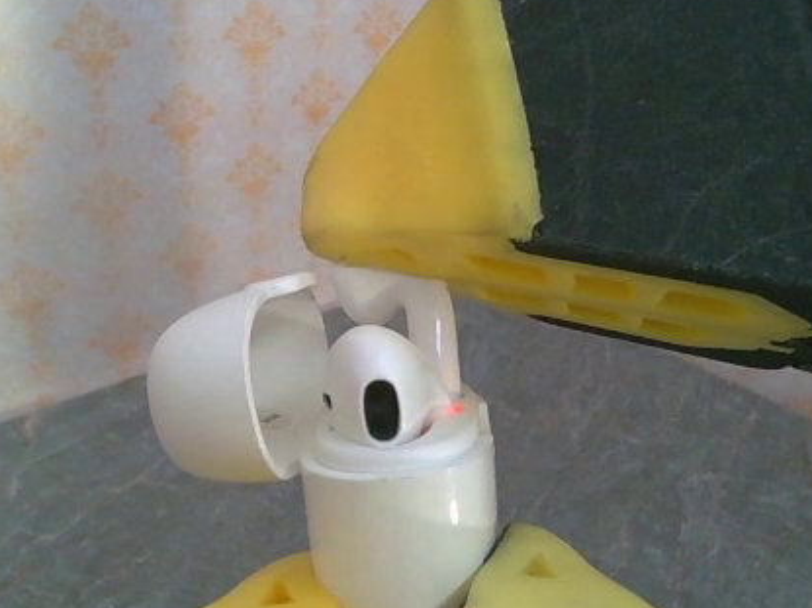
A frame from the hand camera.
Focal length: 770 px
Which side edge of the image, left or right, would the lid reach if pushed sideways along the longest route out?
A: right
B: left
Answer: A
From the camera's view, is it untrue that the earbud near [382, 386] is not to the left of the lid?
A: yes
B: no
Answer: B
